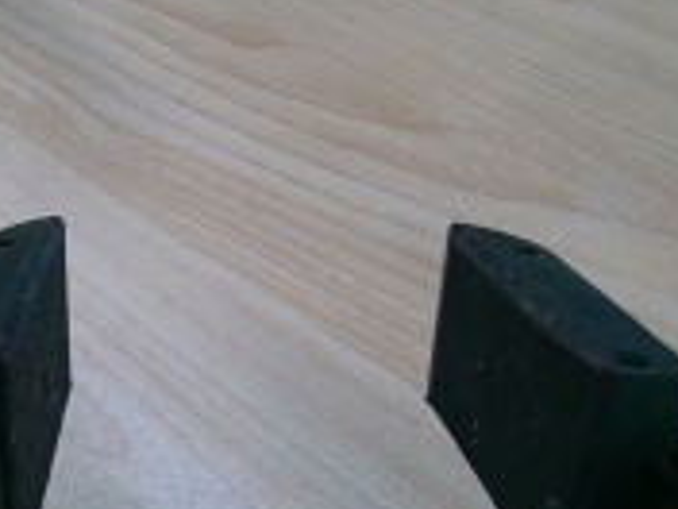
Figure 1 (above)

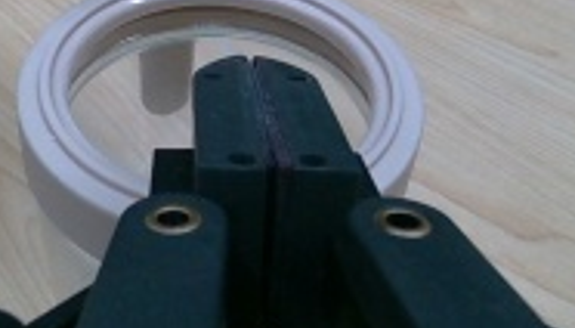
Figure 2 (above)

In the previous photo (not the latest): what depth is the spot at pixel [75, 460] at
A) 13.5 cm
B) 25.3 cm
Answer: A
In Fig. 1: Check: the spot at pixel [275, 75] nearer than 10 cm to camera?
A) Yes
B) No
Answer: B
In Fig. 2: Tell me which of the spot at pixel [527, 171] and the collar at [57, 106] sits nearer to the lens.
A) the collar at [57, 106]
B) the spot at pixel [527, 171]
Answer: A
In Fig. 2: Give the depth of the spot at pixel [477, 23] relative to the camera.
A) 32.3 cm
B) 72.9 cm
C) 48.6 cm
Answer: A
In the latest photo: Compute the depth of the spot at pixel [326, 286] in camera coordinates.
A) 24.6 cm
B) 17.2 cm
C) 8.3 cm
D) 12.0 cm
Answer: C
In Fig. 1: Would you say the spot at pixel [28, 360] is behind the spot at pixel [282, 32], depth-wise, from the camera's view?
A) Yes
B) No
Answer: B
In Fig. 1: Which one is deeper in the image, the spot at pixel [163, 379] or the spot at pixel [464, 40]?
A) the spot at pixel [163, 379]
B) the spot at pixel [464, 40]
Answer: B
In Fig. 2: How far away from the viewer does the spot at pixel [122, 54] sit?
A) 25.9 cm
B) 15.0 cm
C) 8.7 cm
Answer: B
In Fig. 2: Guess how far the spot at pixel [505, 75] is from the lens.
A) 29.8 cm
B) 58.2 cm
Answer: A
